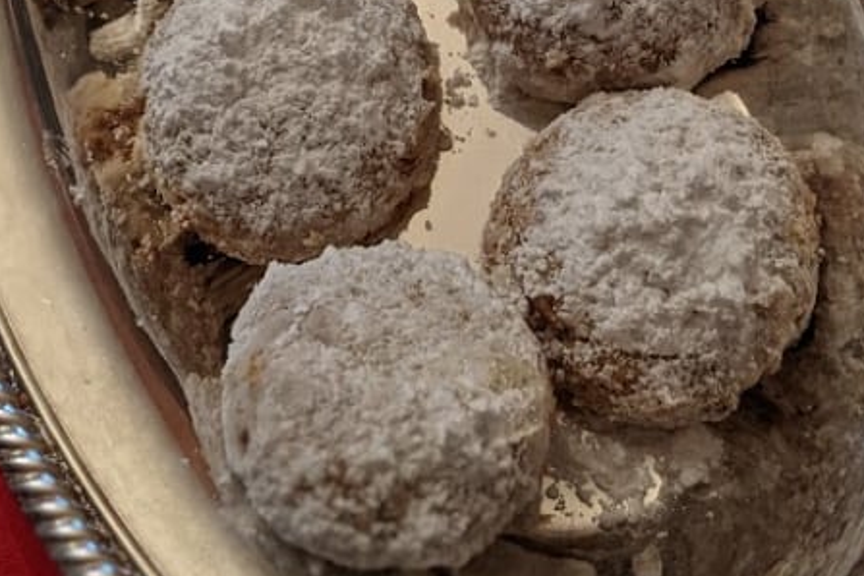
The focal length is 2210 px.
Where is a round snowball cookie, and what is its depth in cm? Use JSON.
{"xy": [656, 256], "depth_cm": 24.8}
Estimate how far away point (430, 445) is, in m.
0.23
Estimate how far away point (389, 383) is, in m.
0.24
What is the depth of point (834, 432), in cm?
25.6
